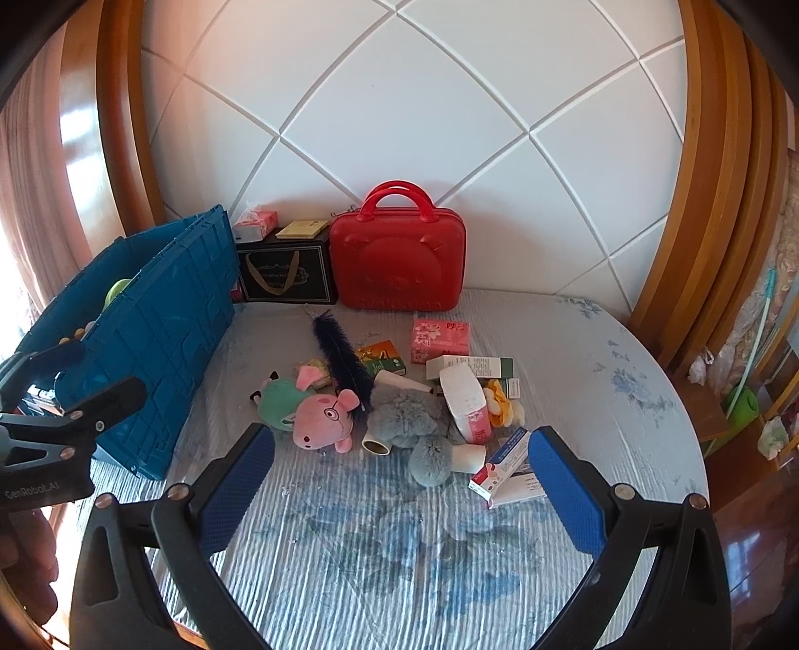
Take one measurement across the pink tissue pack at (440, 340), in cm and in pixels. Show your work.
True size ≈ 11.5 cm
Endpoints: (411, 340), (469, 340)
Size in the image = 469 - 411 = 58 px
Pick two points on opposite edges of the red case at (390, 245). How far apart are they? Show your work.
True size ≈ 29.2 cm
Endpoints: (330, 245), (465, 245)
Size in the image = 465 - 330 = 135 px
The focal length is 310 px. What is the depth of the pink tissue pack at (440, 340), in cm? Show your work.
Depth = focal length * true size / size in the image = 310 * 11.5 / 58 = 61.5 cm
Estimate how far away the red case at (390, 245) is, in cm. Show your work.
Depth = focal length * true size / size in the image = 310 * 29.2 / 135 = 67.1 cm
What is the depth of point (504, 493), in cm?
39.4
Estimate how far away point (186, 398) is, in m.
0.470
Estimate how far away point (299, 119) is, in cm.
57.5
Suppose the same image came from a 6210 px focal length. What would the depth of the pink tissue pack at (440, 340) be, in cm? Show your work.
Depth = focal length * true size / size in the image = 6210 * 11.5 / 58 = 1231.3 cm
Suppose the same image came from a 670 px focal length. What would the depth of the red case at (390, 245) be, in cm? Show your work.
Depth = focal length * true size / size in the image = 670 * 29.2 / 135 = 144.9 cm
